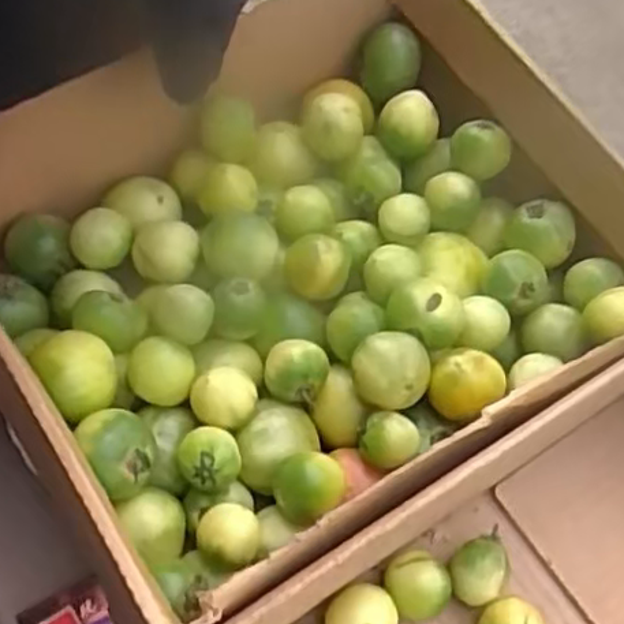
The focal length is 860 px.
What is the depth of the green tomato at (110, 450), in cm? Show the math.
Endpoints: (97, 412), (142, 491)
True size ≈ 4.3 cm
Size in pixels = √((142 - 97)² + (491 - 412)²) = 91 px
Distance from the camera = focal length × true size / size in pixels = 860 × 4.3 / 91 = 40.6 cm
